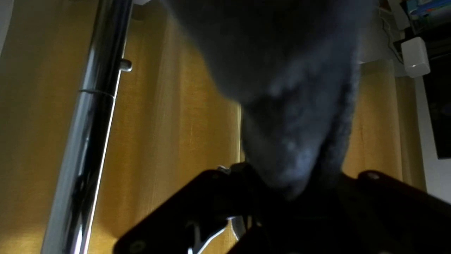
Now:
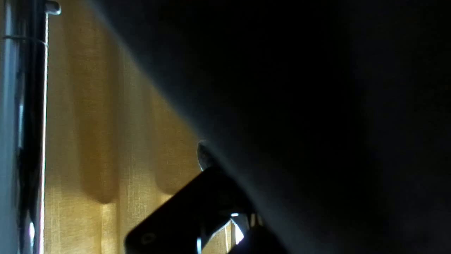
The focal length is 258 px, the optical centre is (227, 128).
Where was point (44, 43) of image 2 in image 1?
[113, 96]
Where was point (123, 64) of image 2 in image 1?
[157, 102]
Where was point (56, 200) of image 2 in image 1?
hidden
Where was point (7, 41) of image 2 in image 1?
[83, 93]
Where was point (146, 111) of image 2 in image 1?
[172, 148]
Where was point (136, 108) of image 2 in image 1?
[163, 144]
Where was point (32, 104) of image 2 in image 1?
[93, 153]
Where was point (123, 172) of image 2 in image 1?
[141, 207]
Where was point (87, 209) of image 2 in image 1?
[99, 241]
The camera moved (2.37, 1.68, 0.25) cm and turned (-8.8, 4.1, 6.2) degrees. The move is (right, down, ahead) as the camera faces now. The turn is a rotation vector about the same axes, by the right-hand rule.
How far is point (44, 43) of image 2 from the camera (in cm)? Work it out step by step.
Match in image 1: (113, 96)
Lens distortion: small
Without the rotation = (113, 96) rotated by (8.8, -4.1, -6.2) degrees = (81, 67)
Parallax in x = 81 - 44 = 37 px
Pixels from centre = 81 - 227 = -146 px
Depth = (focal length · move right - pixels from centre · move ahead) / parallax = (258 · 2.37 - (-146) · 0.25) / 37 = (611.46 - (-36.5)) / 37 = 647.96 / 37 = 17.5 cm
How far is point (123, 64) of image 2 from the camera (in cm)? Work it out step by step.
Match in image 1: (157, 102)
Lens distortion: small
Without the rotation = (157, 102) rotated by (8.8, -4.1, -6.2) degrees = (130, 69)
Parallax in x = 130 - 123 = 7 px, too small to triangulate
Estimated depth ≈ 94.5 cm
